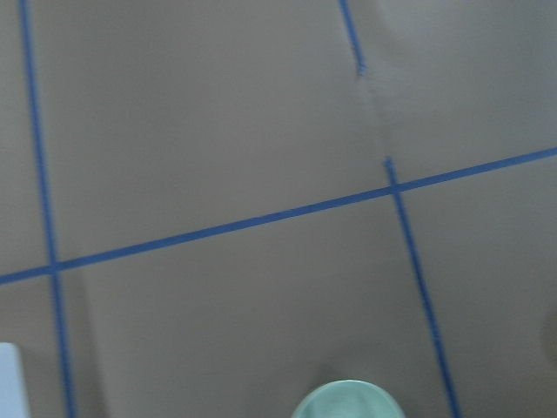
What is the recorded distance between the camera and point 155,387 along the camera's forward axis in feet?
1.43

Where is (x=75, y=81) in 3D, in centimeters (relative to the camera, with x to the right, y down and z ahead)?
(-24.6, -15.7, 48.9)

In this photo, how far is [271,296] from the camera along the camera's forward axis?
0.46 metres

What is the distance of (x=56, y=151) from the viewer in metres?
0.47

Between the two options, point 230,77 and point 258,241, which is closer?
point 258,241

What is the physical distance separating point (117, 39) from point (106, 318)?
336mm

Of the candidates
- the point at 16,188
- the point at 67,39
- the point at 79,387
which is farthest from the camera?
the point at 67,39

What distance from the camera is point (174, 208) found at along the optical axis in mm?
471

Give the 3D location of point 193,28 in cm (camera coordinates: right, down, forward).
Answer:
(-10.8, -23.2, 51.2)

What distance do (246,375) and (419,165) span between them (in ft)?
1.05

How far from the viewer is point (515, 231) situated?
0.49 metres

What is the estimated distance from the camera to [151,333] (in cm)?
44.5

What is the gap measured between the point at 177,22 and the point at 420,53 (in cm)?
31.5

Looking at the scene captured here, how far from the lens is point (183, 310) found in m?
0.45

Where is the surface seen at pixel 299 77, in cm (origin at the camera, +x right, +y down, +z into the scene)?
(2.6, -16.8, 51.0)

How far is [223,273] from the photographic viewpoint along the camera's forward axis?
46.2 centimetres

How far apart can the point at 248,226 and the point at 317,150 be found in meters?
0.13

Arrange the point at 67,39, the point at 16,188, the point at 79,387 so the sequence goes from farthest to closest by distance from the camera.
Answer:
the point at 67,39
the point at 16,188
the point at 79,387

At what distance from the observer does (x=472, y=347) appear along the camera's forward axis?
1.524 feet

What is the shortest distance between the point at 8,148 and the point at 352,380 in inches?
18.69

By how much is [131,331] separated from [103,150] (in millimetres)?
211

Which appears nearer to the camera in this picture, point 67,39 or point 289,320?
point 289,320

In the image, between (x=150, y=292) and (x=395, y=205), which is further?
(x=395, y=205)
